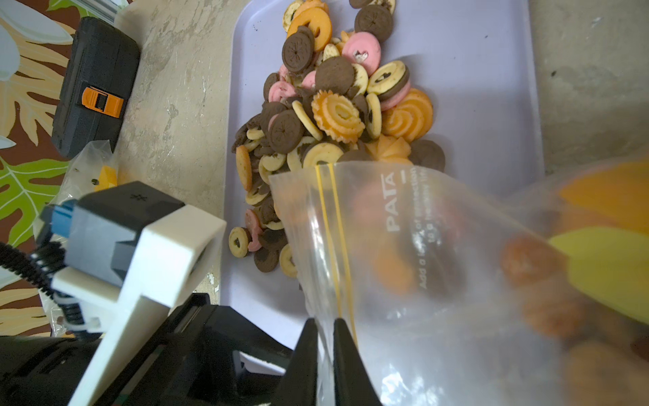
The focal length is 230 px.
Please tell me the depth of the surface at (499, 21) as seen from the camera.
15.1 cm.
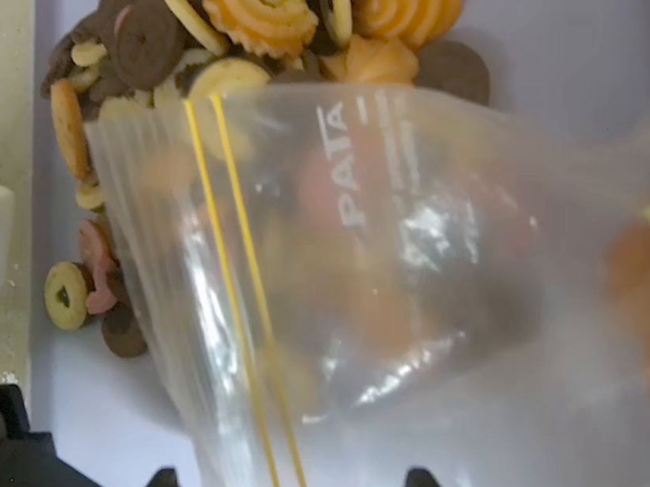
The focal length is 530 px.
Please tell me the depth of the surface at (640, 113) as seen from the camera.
15.6 cm.
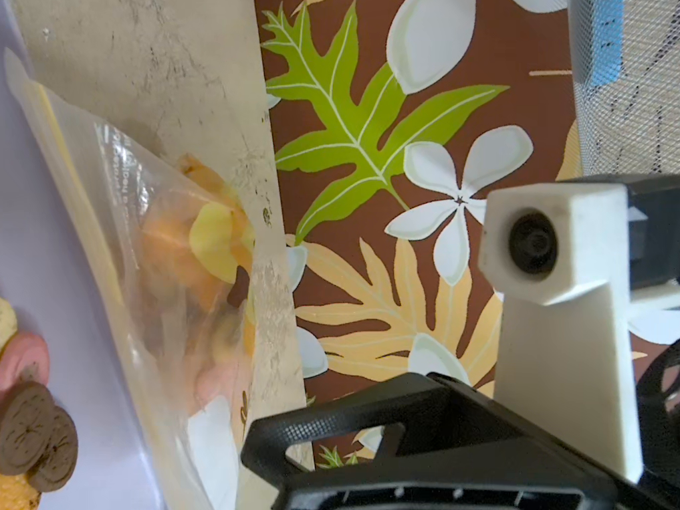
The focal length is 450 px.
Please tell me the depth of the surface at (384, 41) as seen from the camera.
50.2 cm.
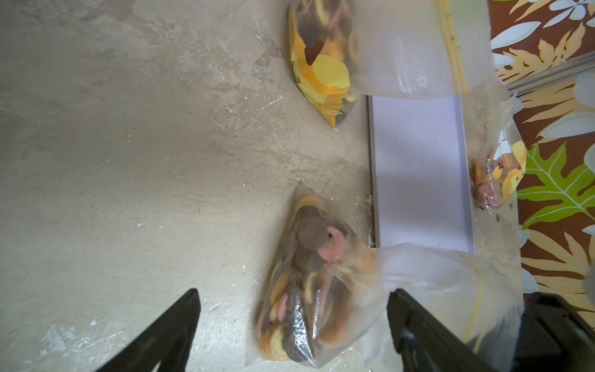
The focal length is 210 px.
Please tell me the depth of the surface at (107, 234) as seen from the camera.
16.0 cm.
